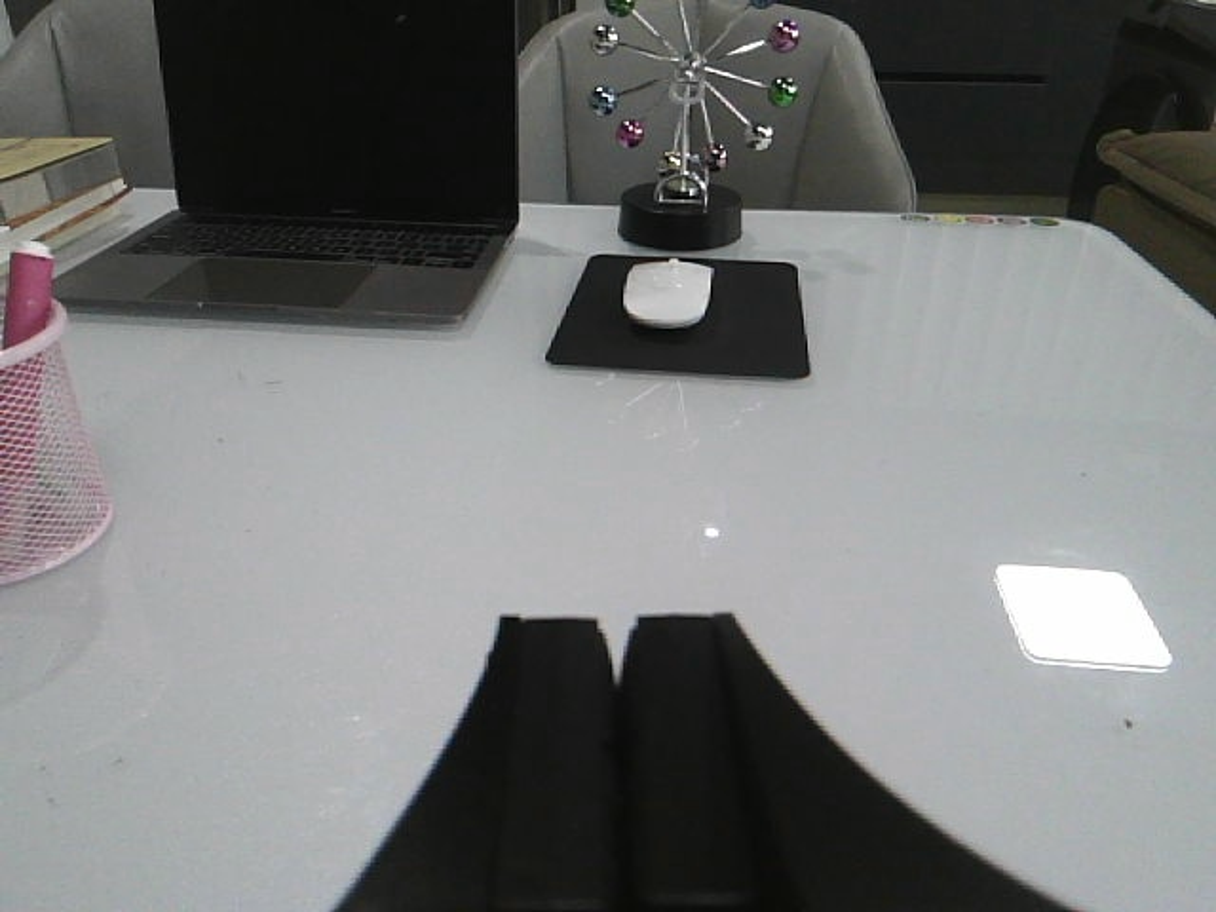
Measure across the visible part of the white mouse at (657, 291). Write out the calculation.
Physical span ≈ 5.6 cm
Opposite edges: (626, 287), (707, 299)
Span in the image = √((707 - 626)² + (299 - 287)²) = 82 px
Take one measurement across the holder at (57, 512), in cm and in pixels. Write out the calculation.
Physical span ≈ 11.2 cm
Opposite edges: (56, 303), (56, 565)
Span in the image = 565 - 303 = 262 px
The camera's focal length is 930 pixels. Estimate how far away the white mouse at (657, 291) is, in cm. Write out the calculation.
Distance from the camera = focal length × physical span / span in the image = 930 × 5.6 / 82 = 63.5 cm
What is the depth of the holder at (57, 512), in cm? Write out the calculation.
Distance from the camera = focal length × physical span / span in the image = 930 × 11.2 / 262 = 39.8 cm
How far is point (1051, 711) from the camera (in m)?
0.34
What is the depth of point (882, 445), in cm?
49.7
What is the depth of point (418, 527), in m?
0.43
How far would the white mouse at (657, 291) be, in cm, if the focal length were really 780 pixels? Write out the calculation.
Distance from the camera = focal length × physical span / span in the image = 780 × 5.6 / 82 = 53.3 cm
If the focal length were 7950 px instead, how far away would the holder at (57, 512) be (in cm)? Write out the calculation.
Distance from the camera = focal length × physical span / span in the image = 7950 × 11.2 / 262 = 339.8 cm
